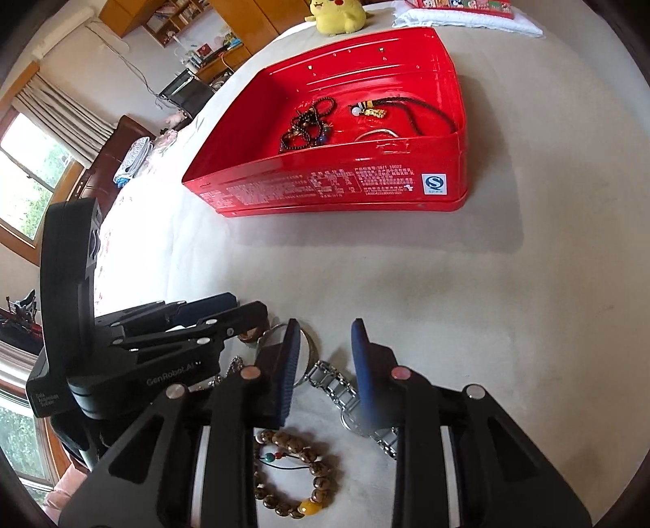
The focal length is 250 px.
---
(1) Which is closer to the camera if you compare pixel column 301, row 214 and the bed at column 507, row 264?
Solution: the bed at column 507, row 264
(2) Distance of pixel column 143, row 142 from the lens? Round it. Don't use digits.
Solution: one hundred fifty-six centimetres
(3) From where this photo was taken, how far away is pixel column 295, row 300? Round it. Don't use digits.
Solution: eighteen centimetres
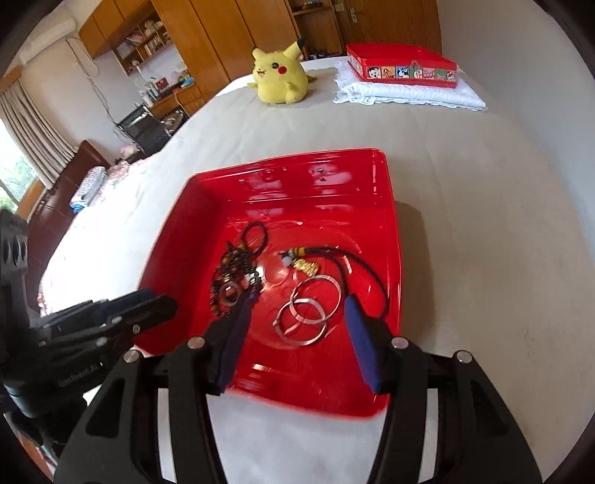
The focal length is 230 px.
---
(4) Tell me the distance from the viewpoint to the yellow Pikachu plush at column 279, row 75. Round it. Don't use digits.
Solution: thirty-nine centimetres
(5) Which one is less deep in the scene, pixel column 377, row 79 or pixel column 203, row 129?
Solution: pixel column 377, row 79
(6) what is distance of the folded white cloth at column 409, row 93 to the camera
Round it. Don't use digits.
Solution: thirty-five centimetres
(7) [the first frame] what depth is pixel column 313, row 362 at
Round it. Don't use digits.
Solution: sixteen centimetres
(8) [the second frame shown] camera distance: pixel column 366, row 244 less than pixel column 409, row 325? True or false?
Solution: false
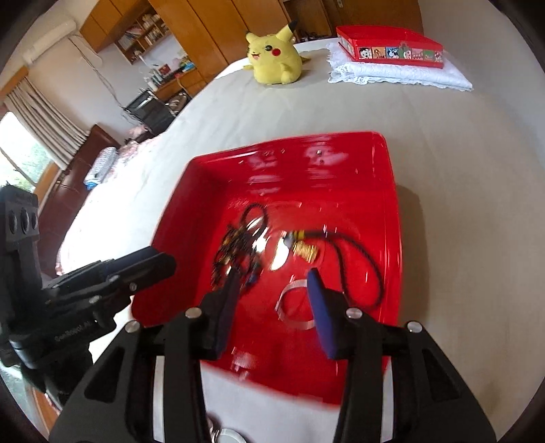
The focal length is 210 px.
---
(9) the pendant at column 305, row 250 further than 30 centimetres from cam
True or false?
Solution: false
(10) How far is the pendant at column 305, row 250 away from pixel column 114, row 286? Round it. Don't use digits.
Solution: seventeen centimetres
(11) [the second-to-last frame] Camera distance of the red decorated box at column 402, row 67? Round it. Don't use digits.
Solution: thirty-five centimetres
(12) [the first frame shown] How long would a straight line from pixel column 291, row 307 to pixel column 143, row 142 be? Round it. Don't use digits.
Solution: two hundred thirty-eight centimetres
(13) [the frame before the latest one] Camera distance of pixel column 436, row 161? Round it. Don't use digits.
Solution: twenty-six centimetres
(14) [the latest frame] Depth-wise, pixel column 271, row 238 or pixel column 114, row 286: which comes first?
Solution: pixel column 114, row 286
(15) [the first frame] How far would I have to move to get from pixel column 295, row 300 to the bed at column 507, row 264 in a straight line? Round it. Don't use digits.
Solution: fifteen centimetres
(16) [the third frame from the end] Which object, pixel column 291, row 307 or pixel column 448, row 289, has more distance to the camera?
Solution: pixel column 291, row 307
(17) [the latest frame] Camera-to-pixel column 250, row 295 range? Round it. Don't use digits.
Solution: twenty-one centimetres
